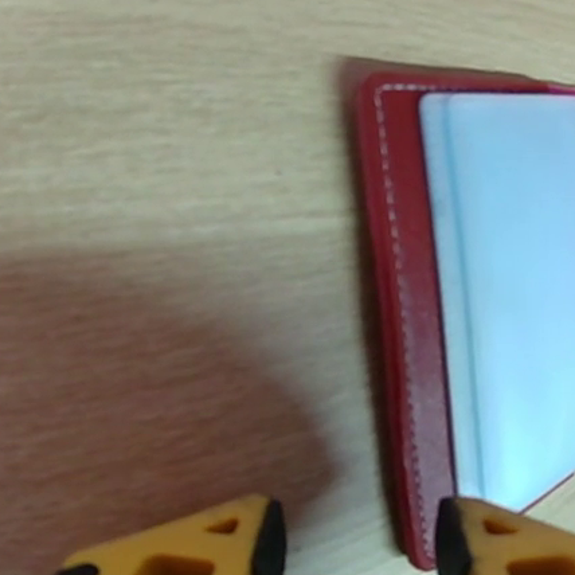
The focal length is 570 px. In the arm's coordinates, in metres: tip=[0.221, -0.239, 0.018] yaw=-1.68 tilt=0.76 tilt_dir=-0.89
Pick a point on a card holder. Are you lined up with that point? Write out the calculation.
Card holder: at (429, 449)
Where the gripper would land if it went straight down: (325, 495)
Error right in the picture ≈ 0.019 m
Error up in the picture ≈ 0.008 m
Picture right, in the arm's axes = (cos(yaw), sin(yaw)) = (cos(-1.68), sin(-1.68)) = (-0.109, -0.994)
Picture up, in the arm's axes = (-sin(yaw), cos(yaw)) = (0.994, -0.109)
Move = error right · picture right + error up · picture up = 0.019 · (-0.109, -0.994) + 0.008 · (0.994, -0.109) = (0.006, -0.020) m
New position = tip + move = (0.221, -0.239) + (0.006, -0.020) = (0.227, -0.259) m
Distance to move = √(0.006² + (-0.020)²) = 0.021 m
Lined up (within 0.02 m)? 0.021 ≥ 0.02, so no
